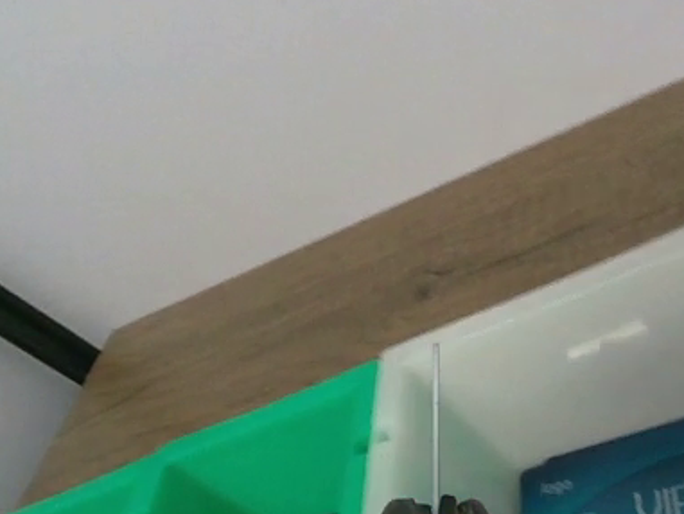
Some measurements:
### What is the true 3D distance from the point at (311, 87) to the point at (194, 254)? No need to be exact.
20 centimeters

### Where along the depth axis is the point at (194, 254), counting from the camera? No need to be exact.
57 centimeters

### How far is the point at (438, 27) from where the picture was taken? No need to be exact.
38 centimeters

